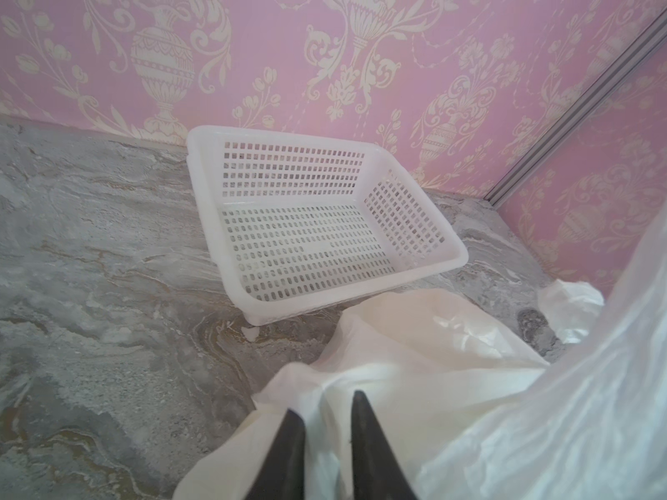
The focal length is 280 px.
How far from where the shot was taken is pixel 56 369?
9.65 inches

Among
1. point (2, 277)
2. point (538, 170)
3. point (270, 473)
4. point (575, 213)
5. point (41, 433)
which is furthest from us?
point (538, 170)

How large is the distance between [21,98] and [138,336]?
1.280 ft

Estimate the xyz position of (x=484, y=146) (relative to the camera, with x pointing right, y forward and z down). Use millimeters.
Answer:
(384, 715, -246)

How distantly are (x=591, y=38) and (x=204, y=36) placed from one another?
73.7cm

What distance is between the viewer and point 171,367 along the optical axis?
11.00 inches

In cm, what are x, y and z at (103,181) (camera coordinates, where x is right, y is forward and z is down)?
(-31.2, 37.5, -8.7)

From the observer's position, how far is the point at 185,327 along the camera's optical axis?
0.307m

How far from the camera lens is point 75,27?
0.352 m

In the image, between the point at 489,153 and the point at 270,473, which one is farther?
the point at 489,153

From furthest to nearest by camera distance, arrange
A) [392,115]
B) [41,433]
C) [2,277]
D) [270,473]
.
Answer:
[392,115], [2,277], [41,433], [270,473]

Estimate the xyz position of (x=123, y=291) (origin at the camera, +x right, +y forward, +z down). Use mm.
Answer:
(-229, 304, 42)

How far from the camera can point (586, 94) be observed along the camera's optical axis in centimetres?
66.5

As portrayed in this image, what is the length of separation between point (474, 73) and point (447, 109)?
0.074 m

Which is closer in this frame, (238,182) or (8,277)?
(8,277)

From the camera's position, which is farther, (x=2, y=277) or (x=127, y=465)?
(x=2, y=277)

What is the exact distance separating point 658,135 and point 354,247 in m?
0.682

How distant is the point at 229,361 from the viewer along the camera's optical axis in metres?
0.304

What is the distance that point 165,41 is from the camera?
38.6cm

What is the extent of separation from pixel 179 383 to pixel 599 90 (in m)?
0.972

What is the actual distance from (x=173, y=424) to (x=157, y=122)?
16.91 inches

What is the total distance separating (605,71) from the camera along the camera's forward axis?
0.636m

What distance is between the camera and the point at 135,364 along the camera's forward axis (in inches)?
10.60
